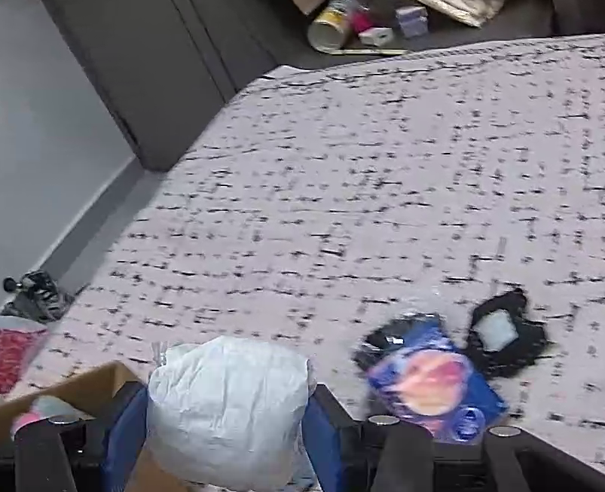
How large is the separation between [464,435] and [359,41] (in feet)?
2.540

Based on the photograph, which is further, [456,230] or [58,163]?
[58,163]

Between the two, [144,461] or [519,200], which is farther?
[519,200]

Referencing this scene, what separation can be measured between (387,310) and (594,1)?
2.394 ft

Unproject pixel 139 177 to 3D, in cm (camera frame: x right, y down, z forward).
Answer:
(-54.3, -23.4, 183.0)

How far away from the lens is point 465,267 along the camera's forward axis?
40.2 cm

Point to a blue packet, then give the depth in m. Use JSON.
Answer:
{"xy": [432, 385], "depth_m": 0.296}

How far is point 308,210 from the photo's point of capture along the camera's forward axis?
0.539m

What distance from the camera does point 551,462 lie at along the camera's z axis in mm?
80

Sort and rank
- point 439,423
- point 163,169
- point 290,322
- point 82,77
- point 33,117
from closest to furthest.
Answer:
point 439,423, point 290,322, point 33,117, point 82,77, point 163,169

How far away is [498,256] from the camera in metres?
0.398

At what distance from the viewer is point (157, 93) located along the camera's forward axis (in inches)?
63.28

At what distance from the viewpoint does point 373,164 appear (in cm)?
55.8

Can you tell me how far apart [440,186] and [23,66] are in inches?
55.21

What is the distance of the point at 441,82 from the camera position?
24.50 inches

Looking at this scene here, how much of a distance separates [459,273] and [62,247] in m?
1.409

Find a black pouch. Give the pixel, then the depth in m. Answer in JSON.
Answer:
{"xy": [503, 340], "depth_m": 0.325}

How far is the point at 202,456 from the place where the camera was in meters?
0.124

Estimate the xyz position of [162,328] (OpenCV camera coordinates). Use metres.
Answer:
(-0.126, 0.075, 0.497)
